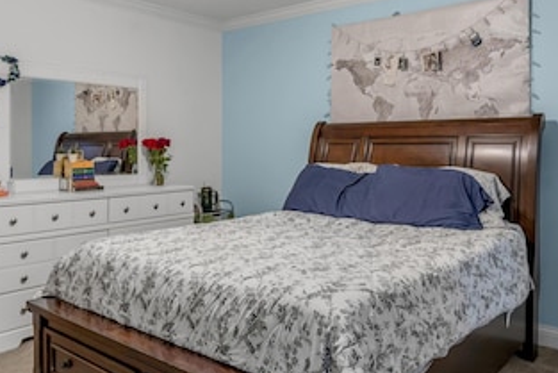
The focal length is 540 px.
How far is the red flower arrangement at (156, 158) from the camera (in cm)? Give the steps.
Edges: (156, 137), (159, 185)
Real size ≈ 40.5 cm
Size in pixels = √((159 − 156)² + (185 − 137)²) = 48 px
Depth = focal length × real size ÷ size in pixels = 540 × 40.5 ÷ 48 = 455.6 cm
